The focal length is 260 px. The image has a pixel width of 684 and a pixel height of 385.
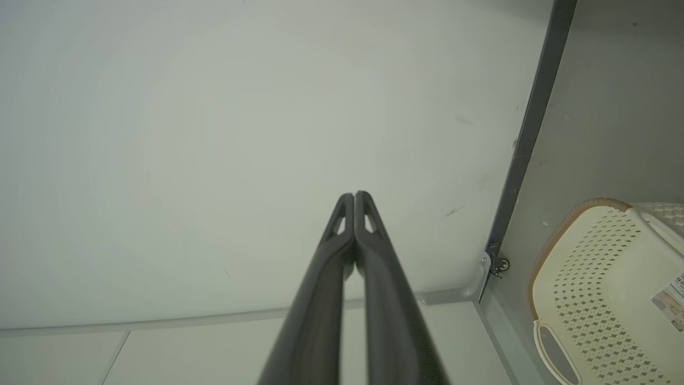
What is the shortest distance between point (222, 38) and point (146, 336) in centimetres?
87.8

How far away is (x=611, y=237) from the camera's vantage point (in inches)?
15.20

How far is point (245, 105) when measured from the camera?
498mm

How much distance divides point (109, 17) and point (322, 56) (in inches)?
13.57

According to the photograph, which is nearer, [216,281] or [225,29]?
[225,29]

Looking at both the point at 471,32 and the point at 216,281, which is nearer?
the point at 471,32

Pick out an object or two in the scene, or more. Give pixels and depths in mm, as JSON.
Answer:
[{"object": "basket", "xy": [604, 289], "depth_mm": 450}]

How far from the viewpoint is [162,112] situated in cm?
49.0

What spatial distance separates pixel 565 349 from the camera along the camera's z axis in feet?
1.369

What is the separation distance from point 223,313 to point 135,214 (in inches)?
16.89

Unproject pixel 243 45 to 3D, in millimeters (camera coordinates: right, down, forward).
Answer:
(-165, -246, 440)

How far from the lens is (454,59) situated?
19.10 inches

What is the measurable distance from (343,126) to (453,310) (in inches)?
26.59

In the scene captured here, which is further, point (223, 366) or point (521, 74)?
point (223, 366)

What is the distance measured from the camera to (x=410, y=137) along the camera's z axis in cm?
57.0

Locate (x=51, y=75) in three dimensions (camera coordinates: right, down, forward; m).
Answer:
(-0.511, -0.205, 0.434)

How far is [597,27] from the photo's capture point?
1.387 ft

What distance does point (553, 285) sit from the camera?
46.0cm
